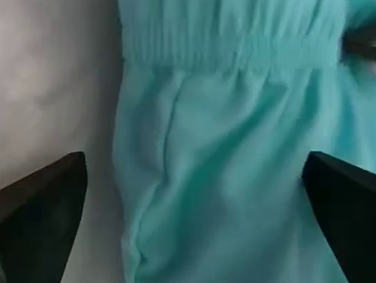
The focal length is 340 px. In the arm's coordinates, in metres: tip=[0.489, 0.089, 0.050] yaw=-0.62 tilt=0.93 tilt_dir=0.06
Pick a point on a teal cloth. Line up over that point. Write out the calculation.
Teal cloth: pixel (224, 75)
Where the gripper would land: (195, 169)
Gap right in the image: about -0.001 m
Gap up in the image: about 0.027 m
Image right, in the arm's axes = (cos(yaw), sin(yaw)) = (cos(-0.62), sin(-0.62)) = (0.814, -0.581)
Image up, in the arm's axes = (-sin(yaw), cos(yaw)) = (0.581, 0.814)
Move = gap right * image right + gap up * image up = -0.001 * (0.814, -0.581) + 0.027 * (0.581, 0.814) = (0.015, 0.023) m
Target = tip + move = (0.489, 0.089) + (0.015, 0.023) = (0.504, 0.112) m
Length of the move = sqrt(0.015^2 + 0.023^2) = 0.027 m
Already lined up (within 0.02 m)? 0.027 >= 0.02, so no
